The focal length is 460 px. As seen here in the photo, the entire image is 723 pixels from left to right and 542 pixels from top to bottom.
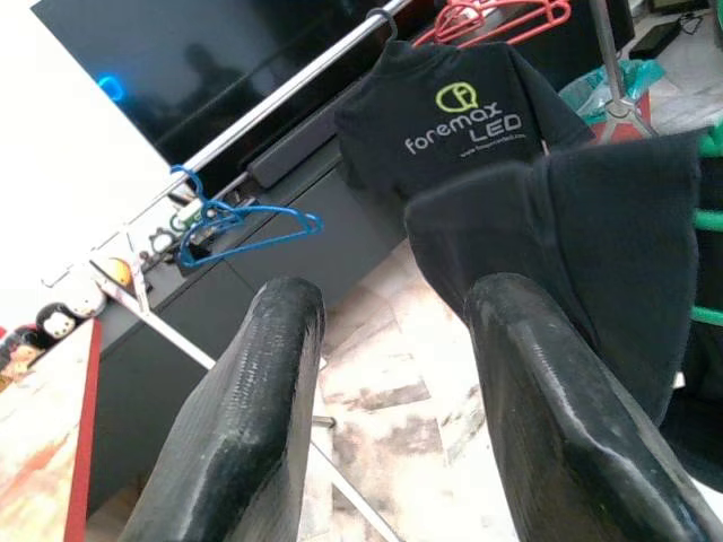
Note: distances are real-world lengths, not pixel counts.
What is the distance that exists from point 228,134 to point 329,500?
0.87 metres

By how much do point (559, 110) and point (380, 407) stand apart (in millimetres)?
856

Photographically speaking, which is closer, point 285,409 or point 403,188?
point 285,409

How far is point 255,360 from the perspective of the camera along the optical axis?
0.07 meters

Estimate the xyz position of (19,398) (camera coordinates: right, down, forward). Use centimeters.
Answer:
(-56.5, 20.8, 74.4)

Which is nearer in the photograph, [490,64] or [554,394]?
[554,394]

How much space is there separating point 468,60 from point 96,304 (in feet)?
3.97

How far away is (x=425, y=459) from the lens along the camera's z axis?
1.07 m

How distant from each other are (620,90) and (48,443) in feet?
4.24

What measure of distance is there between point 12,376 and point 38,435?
0.80 meters

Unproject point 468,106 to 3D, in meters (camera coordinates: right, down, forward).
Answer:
(0.184, -0.296, 0.826)

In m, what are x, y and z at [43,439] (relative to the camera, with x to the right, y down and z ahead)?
(-0.410, 0.215, 0.579)

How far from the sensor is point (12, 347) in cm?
124.4

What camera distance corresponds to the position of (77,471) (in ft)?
1.60

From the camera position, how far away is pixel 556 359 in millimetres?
66

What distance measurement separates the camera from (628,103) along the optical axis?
1072 millimetres

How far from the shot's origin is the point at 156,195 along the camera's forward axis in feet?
2.57

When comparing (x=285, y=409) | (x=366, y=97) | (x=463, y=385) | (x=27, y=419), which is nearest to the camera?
(x=285, y=409)

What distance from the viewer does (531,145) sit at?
846mm

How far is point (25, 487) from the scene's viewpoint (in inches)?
20.19

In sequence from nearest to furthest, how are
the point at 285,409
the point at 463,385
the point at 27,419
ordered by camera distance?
the point at 285,409 → the point at 27,419 → the point at 463,385

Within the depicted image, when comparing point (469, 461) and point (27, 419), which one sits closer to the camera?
point (27, 419)

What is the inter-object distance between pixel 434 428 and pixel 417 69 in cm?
80.4
